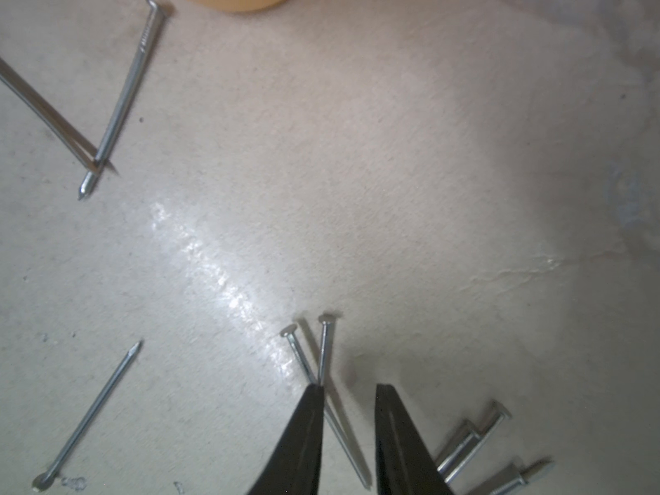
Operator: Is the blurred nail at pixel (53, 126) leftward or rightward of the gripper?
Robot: left
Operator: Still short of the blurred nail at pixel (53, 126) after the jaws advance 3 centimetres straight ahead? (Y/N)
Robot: Y
